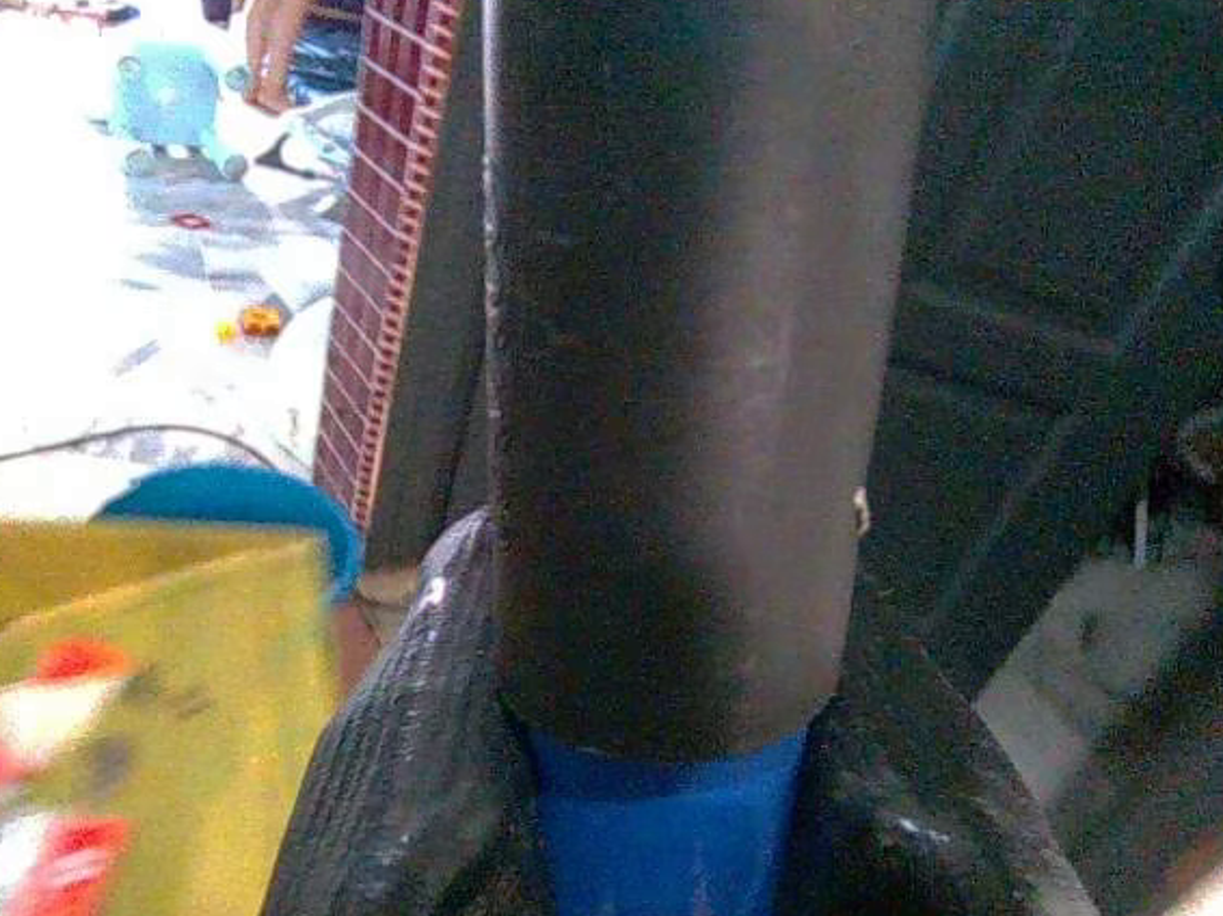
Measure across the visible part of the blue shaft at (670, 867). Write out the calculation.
Physical size ≈ 1.7 cm
Edge pixels: (549, 867), (783, 867)
Apparent size = 783 - 549 = 234 px
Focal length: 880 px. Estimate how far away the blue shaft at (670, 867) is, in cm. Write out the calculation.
Distance = focal length × physical size / apparent size = 880 × 1.7 / 234 = 6.4 cm
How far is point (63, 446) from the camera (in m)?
1.27
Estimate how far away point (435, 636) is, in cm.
6.8
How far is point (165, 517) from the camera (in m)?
0.94
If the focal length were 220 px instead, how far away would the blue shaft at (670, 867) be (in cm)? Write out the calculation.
Distance = focal length × physical size / apparent size = 220 × 1.7 / 234 = 1.6 cm
